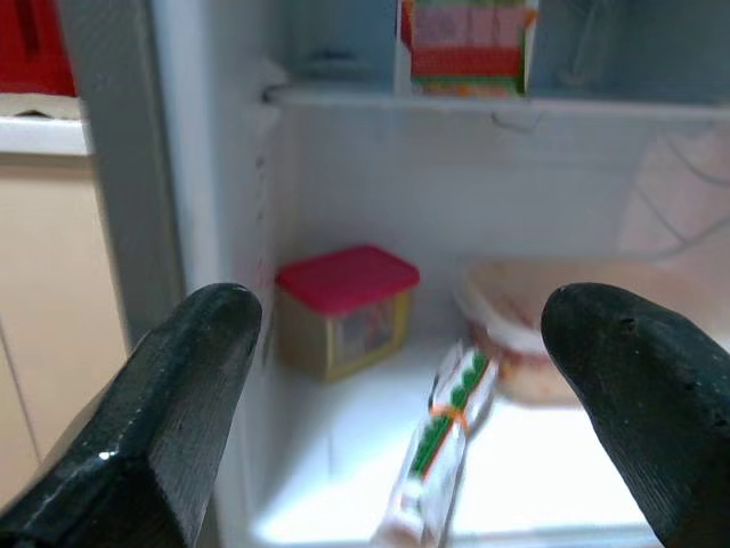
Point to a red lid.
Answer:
(347, 305)

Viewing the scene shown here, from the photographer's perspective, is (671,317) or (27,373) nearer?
(671,317)

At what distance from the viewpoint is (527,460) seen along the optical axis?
0.293 meters

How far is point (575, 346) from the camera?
0.092m

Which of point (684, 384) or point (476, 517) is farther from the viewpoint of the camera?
point (476, 517)

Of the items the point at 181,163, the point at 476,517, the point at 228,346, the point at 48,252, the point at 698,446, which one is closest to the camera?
the point at 698,446

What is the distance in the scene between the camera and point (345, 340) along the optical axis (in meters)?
0.375

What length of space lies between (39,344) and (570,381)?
0.749 meters

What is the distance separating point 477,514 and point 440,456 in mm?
37

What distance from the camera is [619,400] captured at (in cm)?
7.8

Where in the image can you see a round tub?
(535, 337)

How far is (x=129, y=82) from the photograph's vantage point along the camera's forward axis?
0.153m

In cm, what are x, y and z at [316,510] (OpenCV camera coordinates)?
(-2.8, 14.6, 27.6)

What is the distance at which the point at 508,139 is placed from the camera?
0.427 meters

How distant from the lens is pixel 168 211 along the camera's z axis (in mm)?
171

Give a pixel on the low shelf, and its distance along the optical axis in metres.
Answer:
(365,504), 0.283 metres

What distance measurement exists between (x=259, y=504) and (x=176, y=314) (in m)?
0.239

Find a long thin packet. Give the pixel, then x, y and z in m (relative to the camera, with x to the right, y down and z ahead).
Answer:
(439,446), at (0.047, 0.110, 0.283)

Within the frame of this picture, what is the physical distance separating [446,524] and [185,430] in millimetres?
225

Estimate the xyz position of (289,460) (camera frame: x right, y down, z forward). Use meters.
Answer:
(-0.050, 0.128, 0.305)

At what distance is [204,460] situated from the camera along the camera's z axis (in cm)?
7.4
